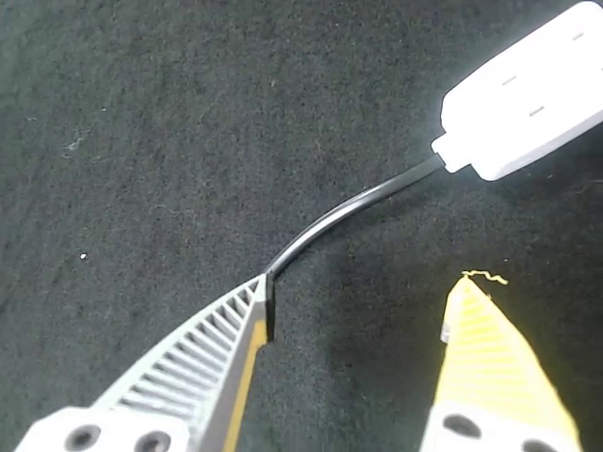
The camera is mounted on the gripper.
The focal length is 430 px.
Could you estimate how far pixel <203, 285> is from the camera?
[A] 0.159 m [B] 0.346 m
A
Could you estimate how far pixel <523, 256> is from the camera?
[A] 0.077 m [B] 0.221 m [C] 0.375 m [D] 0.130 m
D
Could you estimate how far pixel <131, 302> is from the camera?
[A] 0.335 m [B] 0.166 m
B
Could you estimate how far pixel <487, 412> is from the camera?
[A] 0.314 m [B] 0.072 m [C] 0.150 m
B
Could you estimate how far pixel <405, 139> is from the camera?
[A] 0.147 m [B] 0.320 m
A
